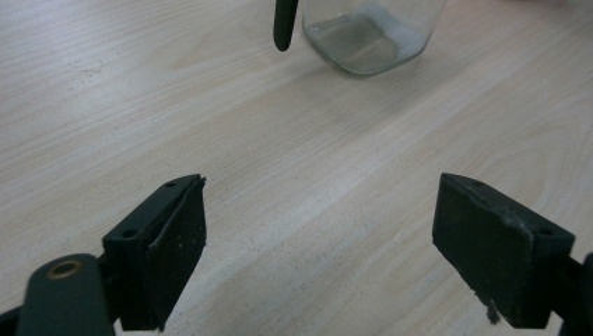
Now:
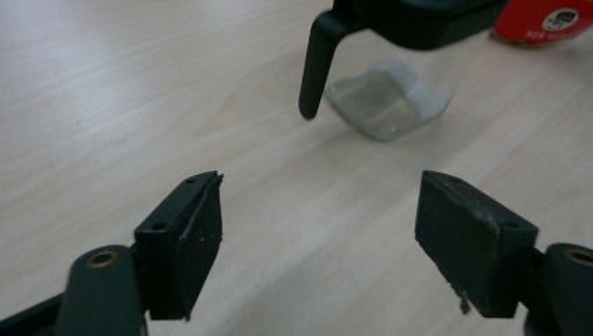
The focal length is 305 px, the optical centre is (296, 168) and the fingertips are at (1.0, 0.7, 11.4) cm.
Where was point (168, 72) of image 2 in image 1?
[148, 8]
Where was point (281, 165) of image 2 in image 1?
[256, 96]
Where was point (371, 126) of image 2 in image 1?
[349, 64]
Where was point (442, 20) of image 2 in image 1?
out of view
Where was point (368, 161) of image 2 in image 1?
[342, 95]
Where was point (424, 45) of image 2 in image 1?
out of view
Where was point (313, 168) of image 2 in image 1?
[288, 99]
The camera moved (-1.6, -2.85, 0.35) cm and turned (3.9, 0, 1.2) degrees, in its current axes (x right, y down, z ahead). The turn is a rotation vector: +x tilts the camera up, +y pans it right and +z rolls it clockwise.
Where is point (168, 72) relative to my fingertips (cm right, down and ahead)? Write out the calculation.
Match in image 1: (148, 8)
Lens distortion: small
With the camera's turn undone = (148, 8) rotated by (-3.9, 0, -1.2) degrees = (150, 37)
Shift in y = 37 - 72 = -35 px
Pixels from centre = 37 - 168 = -131 px
Depth = (focal length · move down - pixels from centre · move ahead) / shift = (305 · (-2.85) - (-131) · 0.35) / (-35) = (-869.25 - (-45.85)) / (-35) = -823.4 / (-35) = 23.5 cm
Right of the camera ≈ -10.0 cm
Down from the camera ≈ -7.5 cm
Offset = (right, down, depth) - fingertips = (-10.0, -7.5, 23.5) - (1.0, 0.7, 11.4) = (-11.0, -8.2, 12.1) cm
If I closed now, would that point be between the fingertips? no
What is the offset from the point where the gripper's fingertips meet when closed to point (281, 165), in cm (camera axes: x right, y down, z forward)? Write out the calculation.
Match in image 1: (256, 96)
Lens distortion: small
With the camera's turn undone = (256, 96) rotated by (-3.9, 0, -1.2) degrees = (255, 118)
Shift in y = 118 - 165 = -47 px
Pixels from centre = 118 - 168 = -50 px
Depth = (focal length · move down - pixels from centre · move ahead) / shift = (305 · (-2.85) - (-50) · 0.35) / (-47) = (-869.25 - (-17.5)) / (-47) = -851.75 / (-47) = 18.1 cm
Right of the camera = (x - centre x) · depth / focal length = (281 - 296) · 18.1 / 305 = -0.9 cm
Down from the camera = (y - centre y) · depth / focal length = (165 - 168) · 18.1 / 305 = -0.2 cm
Offset = (right, down, depth) - fingertips = (-0.9, -0.2, 18.1) - (1.0, 0.7, 11.4) = (-1.9, -0.9, 6.7) cm
If I closed now, would that point be between the fingertips? no
